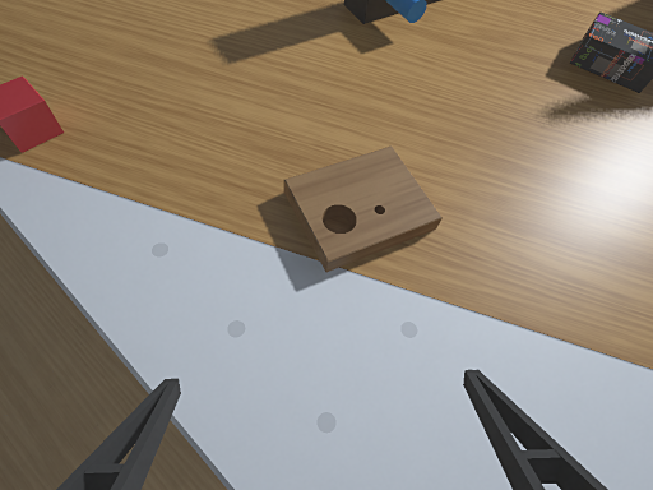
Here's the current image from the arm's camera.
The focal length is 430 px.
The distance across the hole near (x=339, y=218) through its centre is 0.017 m.
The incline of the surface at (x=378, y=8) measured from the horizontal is 90°.
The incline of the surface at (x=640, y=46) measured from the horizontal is 0°.
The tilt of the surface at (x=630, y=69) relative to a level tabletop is 90°.
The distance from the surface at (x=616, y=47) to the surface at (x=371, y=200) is 0.217 m.
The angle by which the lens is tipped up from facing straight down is 30°.
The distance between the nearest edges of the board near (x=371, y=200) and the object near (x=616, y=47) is 0.175 m.
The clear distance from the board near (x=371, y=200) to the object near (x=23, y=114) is 0.127 m.
